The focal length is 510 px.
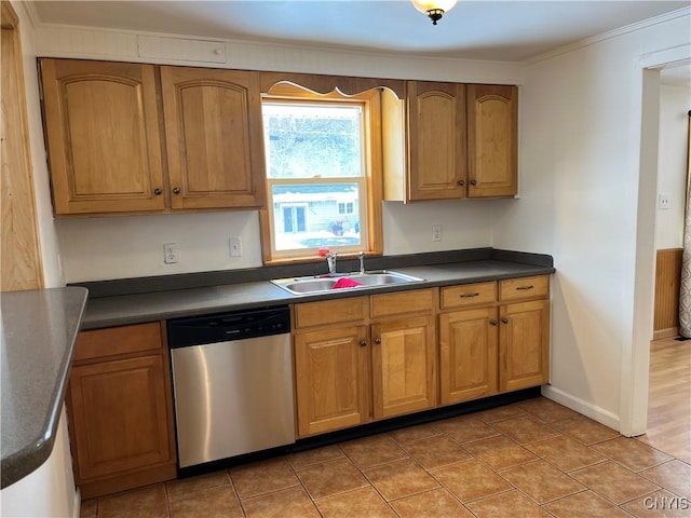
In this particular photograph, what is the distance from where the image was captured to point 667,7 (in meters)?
2.39

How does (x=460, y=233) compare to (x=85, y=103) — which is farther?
(x=460, y=233)

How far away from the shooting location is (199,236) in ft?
9.75

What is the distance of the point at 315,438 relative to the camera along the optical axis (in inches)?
111

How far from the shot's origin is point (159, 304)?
99.0 inches

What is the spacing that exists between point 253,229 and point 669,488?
2511 mm

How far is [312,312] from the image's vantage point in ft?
8.73

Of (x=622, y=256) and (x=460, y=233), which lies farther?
(x=460, y=233)

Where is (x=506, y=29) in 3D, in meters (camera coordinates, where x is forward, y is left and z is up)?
(2.65, -0.85, 1.20)

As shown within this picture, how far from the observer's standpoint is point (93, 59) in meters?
2.44

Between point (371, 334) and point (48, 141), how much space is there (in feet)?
6.17

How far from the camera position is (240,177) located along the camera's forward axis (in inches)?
109

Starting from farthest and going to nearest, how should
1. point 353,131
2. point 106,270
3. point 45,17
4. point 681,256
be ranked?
point 681,256
point 353,131
point 106,270
point 45,17

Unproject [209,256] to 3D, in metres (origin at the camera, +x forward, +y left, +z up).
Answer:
(3.00, 0.80, 0.02)

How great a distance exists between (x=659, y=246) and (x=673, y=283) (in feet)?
1.23

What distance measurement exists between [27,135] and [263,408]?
1.61m

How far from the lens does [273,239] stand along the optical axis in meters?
3.19

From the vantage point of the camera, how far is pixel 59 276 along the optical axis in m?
2.47

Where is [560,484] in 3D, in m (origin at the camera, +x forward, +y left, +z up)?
(2.39, -1.02, -1.06)

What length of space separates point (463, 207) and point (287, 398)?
6.34 feet

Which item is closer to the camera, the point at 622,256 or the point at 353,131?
the point at 622,256

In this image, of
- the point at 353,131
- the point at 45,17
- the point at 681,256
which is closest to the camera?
the point at 45,17

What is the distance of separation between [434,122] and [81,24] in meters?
2.00
